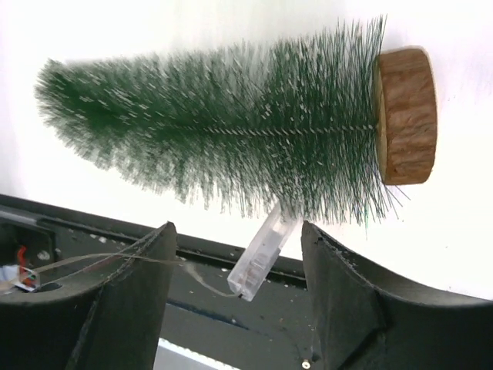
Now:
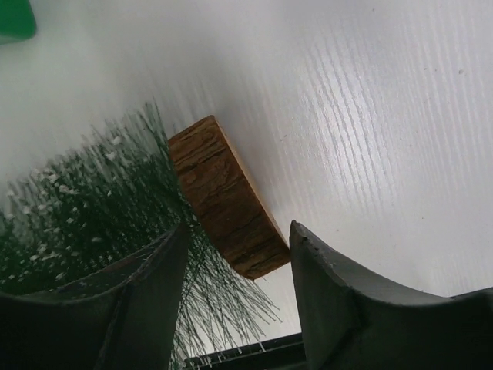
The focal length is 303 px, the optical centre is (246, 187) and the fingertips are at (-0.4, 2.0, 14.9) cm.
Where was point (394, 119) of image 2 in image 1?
out of view
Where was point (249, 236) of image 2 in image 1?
[417, 135]
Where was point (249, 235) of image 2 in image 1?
[418, 134]
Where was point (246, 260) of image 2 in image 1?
[403, 154]
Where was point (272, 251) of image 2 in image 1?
[424, 157]
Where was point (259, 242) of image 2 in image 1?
[422, 143]
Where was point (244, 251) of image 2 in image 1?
[405, 146]
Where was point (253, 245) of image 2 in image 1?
[416, 144]
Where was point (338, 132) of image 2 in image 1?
out of view
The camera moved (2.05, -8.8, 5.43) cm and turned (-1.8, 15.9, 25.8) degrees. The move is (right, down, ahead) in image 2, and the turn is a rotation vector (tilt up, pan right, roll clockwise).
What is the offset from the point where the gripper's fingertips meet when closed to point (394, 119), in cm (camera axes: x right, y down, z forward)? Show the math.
Match in image 1: out of view, so can't triangulate
Depth ≈ 18.2 cm
Right of the camera ≈ 9.0 cm
Down from the camera ≈ -4.2 cm
Offset = (right, down, depth) − fingertips = (9.0, -4.2, 18.2) − (-0.4, 2.0, 14.9) = (9.4, -6.2, 3.3) cm
Between the fingers? no
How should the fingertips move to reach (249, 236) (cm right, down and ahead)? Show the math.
Match in image 1: (417, 135)
Lens distortion: small
Without the rotation = (417, 135) rotated by (1.8, -15.9, -25.8) degrees = (286, 85)
Parallax in y = 85 − 236 = -151 px
Pixels from centre = 85 − 187 = -102 px
Depth = (focal length × move down − pixels from centre × move ahead) ÷ parallax = (303 × (-8.8) − (-102) × 5.43) ÷ (-151) = (-2666.4 − (-553.86)) ÷ (-151) = -2112.54 ÷ (-151) = 14.0 cm
Right of the camera = (x − centre x) × depth ÷ focal length = (249 − 246) × 14.0 ÷ 303 = 0.1 cm
Down from the camera = (y − centre y) × depth ÷ focal length = (236 − 187) × 14.0 ÷ 303 = 2.3 cm
Offset = (right, down, depth) − fingertips = (0.1, 2.3, 14.0) − (-0.4, 2.0, 14.9) = (0.5, 0.3, -0.9) cm
Between the fingers? yes
